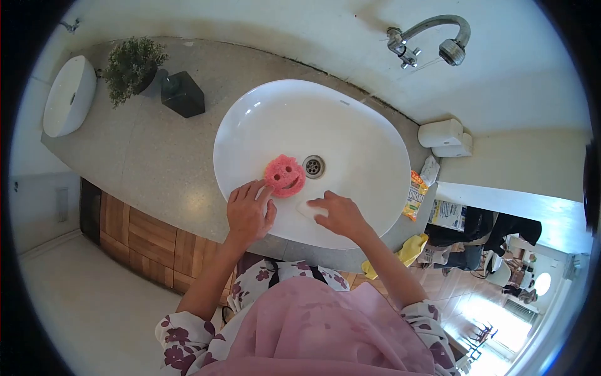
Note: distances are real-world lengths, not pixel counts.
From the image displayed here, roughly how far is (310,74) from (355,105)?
206 mm

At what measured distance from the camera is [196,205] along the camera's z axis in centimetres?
48.7

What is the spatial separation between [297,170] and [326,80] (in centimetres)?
30.9

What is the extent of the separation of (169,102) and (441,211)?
1.356 m

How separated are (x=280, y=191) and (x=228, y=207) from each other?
0.428 feet

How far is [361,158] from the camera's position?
0.486m

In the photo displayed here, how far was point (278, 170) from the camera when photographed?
1.475 ft

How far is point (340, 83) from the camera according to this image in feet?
1.758

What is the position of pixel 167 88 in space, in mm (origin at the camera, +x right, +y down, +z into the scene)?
(-297, -217, 302)

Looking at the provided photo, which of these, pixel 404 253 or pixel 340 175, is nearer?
pixel 340 175

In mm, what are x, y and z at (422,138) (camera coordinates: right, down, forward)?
(436, -181, 591)

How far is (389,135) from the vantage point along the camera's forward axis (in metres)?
0.444

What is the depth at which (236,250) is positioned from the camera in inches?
13.94

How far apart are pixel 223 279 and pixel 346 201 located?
11.56 inches

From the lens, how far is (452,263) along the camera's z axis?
1.392 m

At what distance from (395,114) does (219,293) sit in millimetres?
726

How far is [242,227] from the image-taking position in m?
0.362

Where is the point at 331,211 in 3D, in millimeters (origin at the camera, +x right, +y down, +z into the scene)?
(56, 48, 385)

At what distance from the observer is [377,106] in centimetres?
56.8
